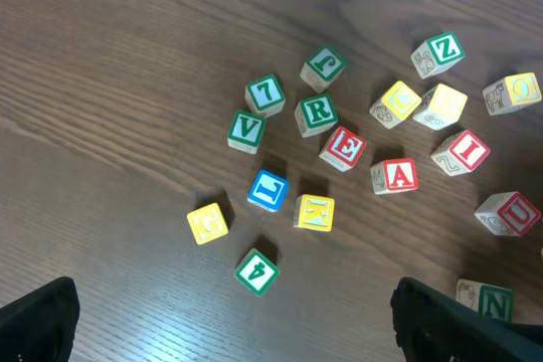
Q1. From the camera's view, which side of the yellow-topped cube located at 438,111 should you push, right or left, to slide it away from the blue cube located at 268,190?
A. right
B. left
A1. B

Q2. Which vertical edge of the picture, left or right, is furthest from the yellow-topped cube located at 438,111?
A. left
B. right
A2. A

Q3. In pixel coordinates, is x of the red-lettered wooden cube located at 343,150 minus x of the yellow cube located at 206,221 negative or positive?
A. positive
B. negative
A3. A

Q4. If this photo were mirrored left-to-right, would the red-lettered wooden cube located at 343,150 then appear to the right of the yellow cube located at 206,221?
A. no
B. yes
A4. A

